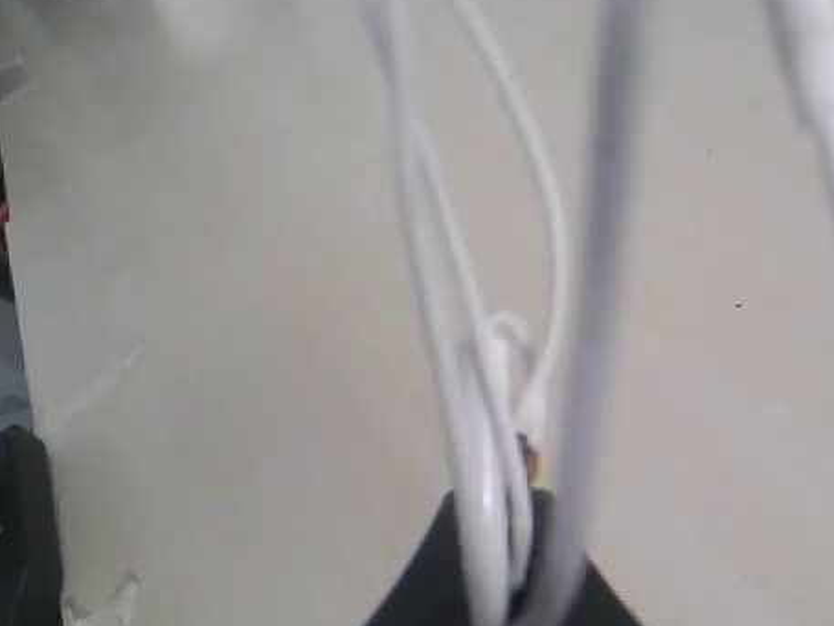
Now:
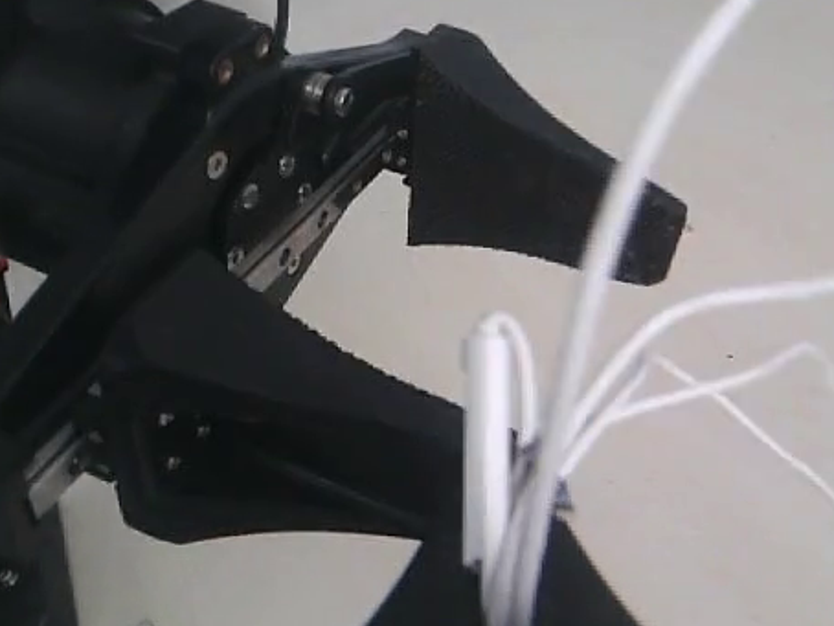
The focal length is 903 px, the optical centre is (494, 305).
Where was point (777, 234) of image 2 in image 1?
[794, 171]
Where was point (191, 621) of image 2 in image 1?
[175, 575]
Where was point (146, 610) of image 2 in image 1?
[130, 563]
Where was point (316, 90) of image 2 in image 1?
moved
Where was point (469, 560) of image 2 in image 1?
on the gripper
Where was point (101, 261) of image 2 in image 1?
moved
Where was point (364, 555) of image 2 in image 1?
[350, 509]
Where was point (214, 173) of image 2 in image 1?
moved
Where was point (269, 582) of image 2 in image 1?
[253, 536]
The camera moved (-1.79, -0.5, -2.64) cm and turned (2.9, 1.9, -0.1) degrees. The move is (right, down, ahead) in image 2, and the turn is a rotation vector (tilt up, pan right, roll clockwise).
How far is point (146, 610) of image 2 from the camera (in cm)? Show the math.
Same point in image 1: (130, 563)
Lens distortion: small
Corrected for the turn = (130, 563) rotated by (-2.9, -1.9, 0.1) degrees = (88, 617)
Disparity in x = 88 - 146 = -58 px
Pixels from centre = 88 - 494 = -406 px
Depth = (focal length * move right - pixels from centre * move ahead) / disparity = (903 * (-1.79) - (-406) * (-2.64)) / (-58) = (-1616.37 - 1071.84) / (-58) = -2688.21 / (-58) = 46.3 cm
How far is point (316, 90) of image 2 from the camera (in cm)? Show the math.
Same point in image 1: it moved, so can't triangulate
Depth ≈ 20.2 cm
